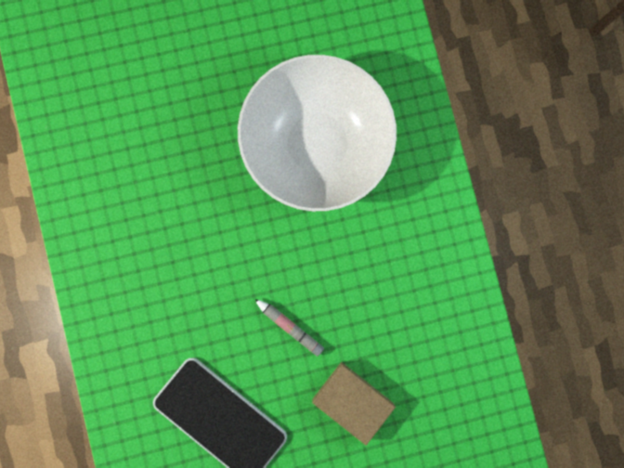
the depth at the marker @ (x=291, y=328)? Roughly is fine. 73 centimetres.
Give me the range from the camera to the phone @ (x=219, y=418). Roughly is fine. 73 centimetres.
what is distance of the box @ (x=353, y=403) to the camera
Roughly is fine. 71 centimetres.
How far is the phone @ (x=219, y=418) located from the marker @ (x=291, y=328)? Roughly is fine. 14 centimetres.
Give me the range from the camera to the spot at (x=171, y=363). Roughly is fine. 74 centimetres.
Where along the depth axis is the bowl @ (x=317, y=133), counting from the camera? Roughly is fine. 76 centimetres.
